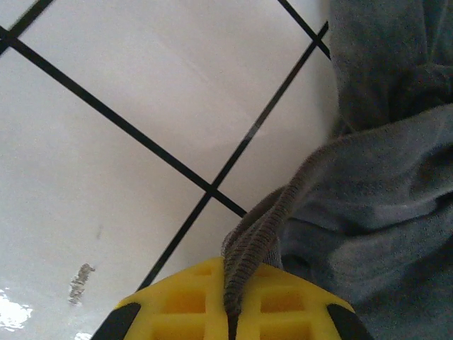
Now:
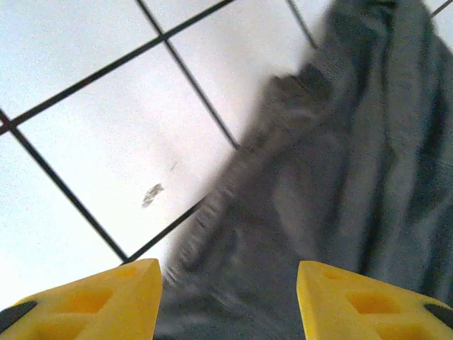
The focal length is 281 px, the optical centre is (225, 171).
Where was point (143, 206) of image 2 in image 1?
[72, 303]
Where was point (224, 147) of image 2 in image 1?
[169, 177]
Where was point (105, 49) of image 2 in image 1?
out of view
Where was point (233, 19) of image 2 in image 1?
out of view
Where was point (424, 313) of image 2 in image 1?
on the gripper
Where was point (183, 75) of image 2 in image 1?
[68, 91]
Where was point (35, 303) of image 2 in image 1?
on the gripper
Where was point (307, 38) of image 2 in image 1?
out of view
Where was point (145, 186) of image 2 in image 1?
[66, 274]
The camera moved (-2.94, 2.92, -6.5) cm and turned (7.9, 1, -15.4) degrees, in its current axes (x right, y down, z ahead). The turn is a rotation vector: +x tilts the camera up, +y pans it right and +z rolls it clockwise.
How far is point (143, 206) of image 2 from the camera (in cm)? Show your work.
Match in image 1: (72, 303)
Lens distortion: small
Without the rotation = (72, 303) rotated by (-7.9, -1, 15.4) degrees = (17, 304)
Disparity in x = 17 - 143 = -126 px
Pixels from centre = 17 - 225 = -208 px
Depth = (focal length * move right - pixels from centre * move ahead) / disparity = (281 * (-2.94) - (-208) * (-6.5)) / (-126) = (-826.14 - 1352) / (-126) = -2178.14 / (-126) = 17.3 cm
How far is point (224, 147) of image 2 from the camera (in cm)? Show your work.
Match in image 1: (169, 177)
Lens distortion: small
Without the rotation = (169, 177) rotated by (-7.9, -1, 15.4) degrees = (159, 200)
Disparity in x = 159 - 224 = -65 px
Pixels from centre = 159 - 225 = -66 px
Depth = (focal length * move right - pixels from centre * move ahead) / disparity = (281 * (-2.94) - (-66) * (-6.5)) / (-65) = (-826.14 - 429) / (-65) = -1255.14 / (-65) = 19.3 cm
